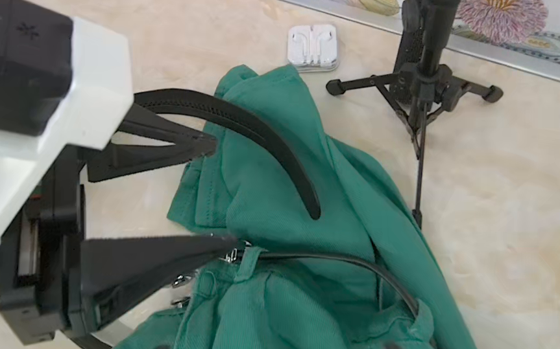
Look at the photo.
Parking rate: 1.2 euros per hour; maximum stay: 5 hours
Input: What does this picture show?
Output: It shows a gripper over green trousers with a black belt, with a case of white earphones and a small black tripod nearby.
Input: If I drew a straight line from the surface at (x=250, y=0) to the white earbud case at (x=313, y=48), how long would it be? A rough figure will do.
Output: It comes to 13 centimetres.
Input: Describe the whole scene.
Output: A black and white gripper reaches in from the left over green trousers with a black belt, lying on a pale, marbled surface. Beyond the trousers are a clear case of white earphones and a small black tripod. Part of a picture with a pink flower shows in the top right corner.
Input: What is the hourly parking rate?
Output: The parking rate is 1.2 euros per hour.
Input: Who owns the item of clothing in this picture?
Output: The photo doesn't show who owns it, so I can't tell.
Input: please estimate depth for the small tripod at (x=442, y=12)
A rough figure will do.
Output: Approximately 29 centimetres.
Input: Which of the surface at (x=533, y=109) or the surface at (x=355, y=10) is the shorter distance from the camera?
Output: The surface at (x=533, y=109), it seems.
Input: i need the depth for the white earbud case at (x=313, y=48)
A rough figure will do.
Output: Close to 48 centimetres.
